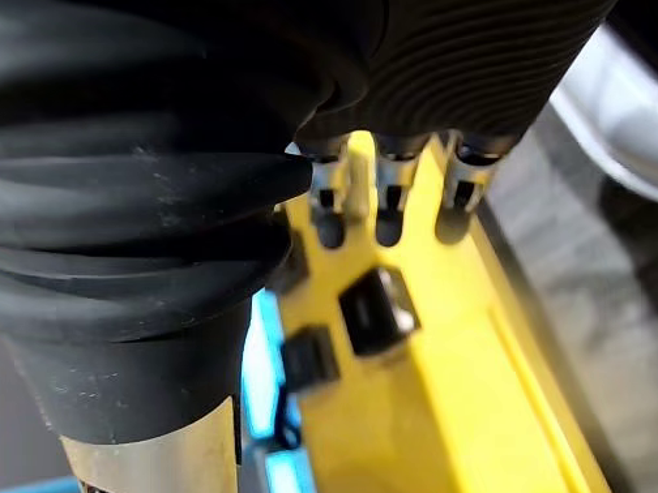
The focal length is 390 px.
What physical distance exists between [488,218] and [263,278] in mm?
624

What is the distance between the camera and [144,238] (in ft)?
0.18

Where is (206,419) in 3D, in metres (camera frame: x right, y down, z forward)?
(-0.024, 0.034, 0.075)

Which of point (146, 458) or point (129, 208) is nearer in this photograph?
point (129, 208)

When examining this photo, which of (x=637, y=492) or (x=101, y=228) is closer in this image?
(x=101, y=228)

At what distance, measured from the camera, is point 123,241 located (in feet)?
0.18

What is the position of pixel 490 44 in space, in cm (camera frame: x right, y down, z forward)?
(3.0, -3.8, 7.7)

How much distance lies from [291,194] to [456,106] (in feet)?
0.17

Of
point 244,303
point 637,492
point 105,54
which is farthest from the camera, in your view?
point 637,492

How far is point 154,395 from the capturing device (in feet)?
0.22

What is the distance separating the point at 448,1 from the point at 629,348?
56.9 centimetres

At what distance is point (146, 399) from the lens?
6.7cm

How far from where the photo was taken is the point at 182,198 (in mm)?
53

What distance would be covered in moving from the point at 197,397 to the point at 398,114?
0.248ft

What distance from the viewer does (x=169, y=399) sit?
0.226 feet

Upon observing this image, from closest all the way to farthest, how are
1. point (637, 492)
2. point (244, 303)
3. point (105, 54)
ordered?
point (105, 54) < point (244, 303) < point (637, 492)

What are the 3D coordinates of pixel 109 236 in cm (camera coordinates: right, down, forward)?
(-2.9, -0.1, 5.3)

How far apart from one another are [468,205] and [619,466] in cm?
53.2

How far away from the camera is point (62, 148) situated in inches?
2.00

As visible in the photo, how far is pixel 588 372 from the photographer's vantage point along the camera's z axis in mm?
504

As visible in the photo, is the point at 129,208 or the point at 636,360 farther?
the point at 636,360

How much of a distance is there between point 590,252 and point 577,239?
0.079 feet

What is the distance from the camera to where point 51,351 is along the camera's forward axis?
0.198 ft
